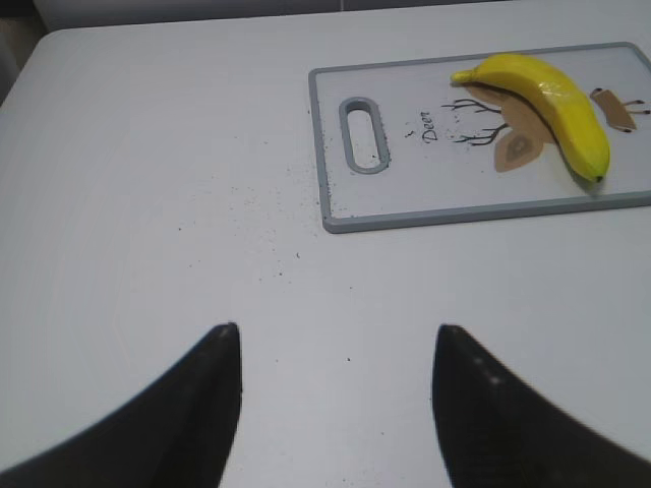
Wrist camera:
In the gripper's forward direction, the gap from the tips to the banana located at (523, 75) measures 39.7 cm.
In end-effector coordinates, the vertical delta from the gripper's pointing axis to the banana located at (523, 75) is 4.3 cm up.
